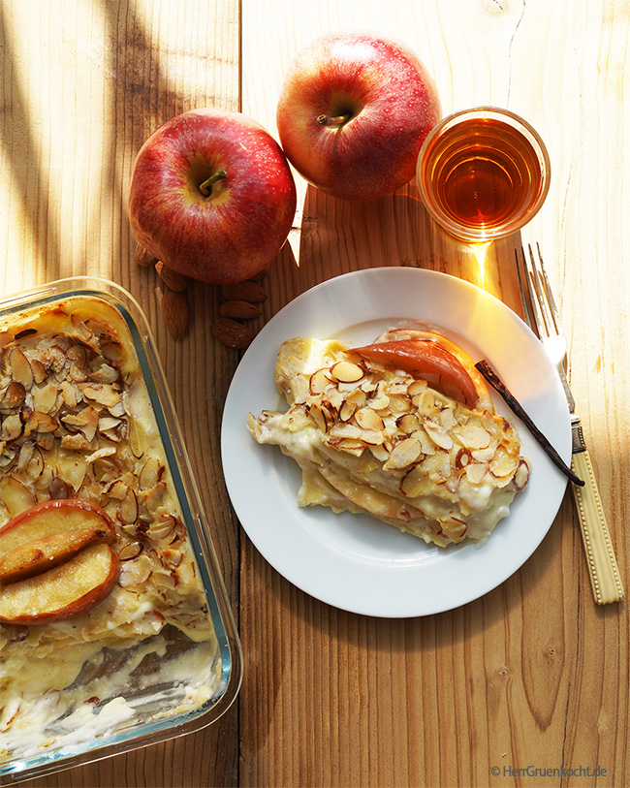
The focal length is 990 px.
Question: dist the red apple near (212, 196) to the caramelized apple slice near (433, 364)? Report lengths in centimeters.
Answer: 13.6 centimeters

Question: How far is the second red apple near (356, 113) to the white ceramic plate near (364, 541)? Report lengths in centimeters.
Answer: 21.3 centimeters

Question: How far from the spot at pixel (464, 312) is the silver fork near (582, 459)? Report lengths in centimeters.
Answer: 9.7 centimeters

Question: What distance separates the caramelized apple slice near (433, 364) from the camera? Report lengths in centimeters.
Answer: 48.7 centimeters

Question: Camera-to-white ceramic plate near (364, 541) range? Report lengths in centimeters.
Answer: 50.4 centimeters

